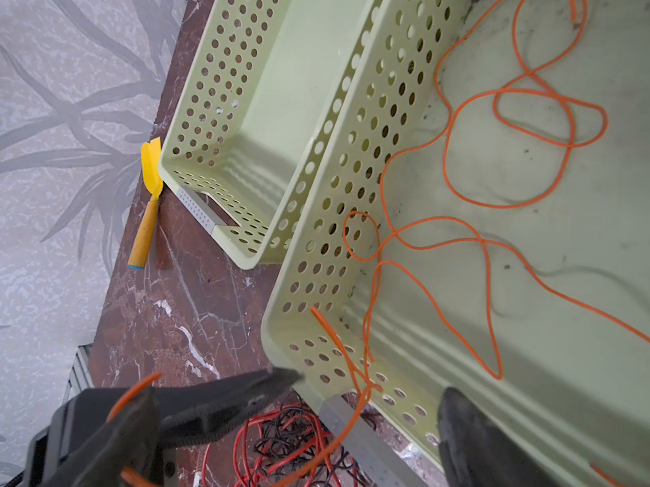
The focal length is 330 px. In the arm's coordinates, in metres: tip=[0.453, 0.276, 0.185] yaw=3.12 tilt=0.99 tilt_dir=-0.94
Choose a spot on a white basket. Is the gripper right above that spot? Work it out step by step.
White basket: at (648, 237)
Spot straight below the gripper: (464, 348)
Gap right in the image ≈ 0.094 m
Gap up in the image ≈ 0.057 m
Image right, in the arm's axes = (cos(yaw), sin(yaw)) = (cos(3.12), sin(3.12)) = (-1.000, 0.022)
Image up, in the arm's axes = (-sin(yaw), cos(yaw)) = (-0.022, -1.000)
Move = gap right · image right + gap up · image up = 0.094 · (-1.000, 0.022) + 0.057 · (-0.022, -1.000) = (-0.095, -0.055) m
New position = tip + move = (0.453, 0.276) + (-0.095, -0.055) = (0.358, 0.221) m
Length of the move = √((-0.095)² + (-0.055)²) = 0.110 m
Lined up (within 0.02 m)? 0.110 ≥ 0.02, so no
